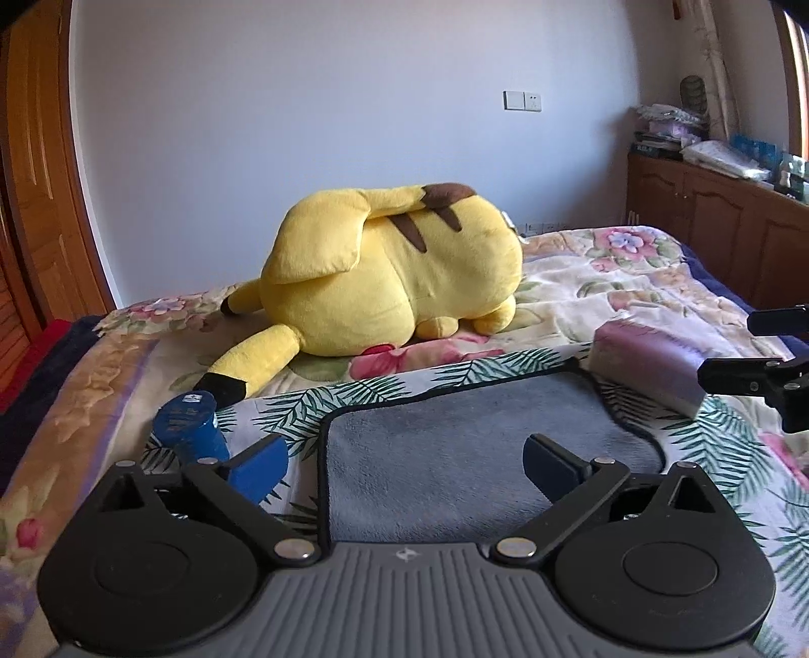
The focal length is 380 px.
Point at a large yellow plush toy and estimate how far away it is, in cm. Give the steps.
Position in the image: (395, 284)
Edge pixels: (324, 190), (367, 350)
Size in the image = sqrt((367 - 324)**2 + (350 - 190)**2) = 166 px
Physical size ~ 23.1 cm
Depth = focal length * physical size / size in the image = 380 * 23.1 / 166 = 52.9 cm
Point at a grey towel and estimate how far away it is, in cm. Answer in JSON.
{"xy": [455, 446], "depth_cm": 34.0}
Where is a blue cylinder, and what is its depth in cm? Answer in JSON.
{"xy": [192, 425], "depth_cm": 30.0}
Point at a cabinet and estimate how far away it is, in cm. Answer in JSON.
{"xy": [718, 213], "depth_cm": 102.0}
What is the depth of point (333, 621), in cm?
4.3
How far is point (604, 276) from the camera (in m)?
0.706
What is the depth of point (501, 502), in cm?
27.1
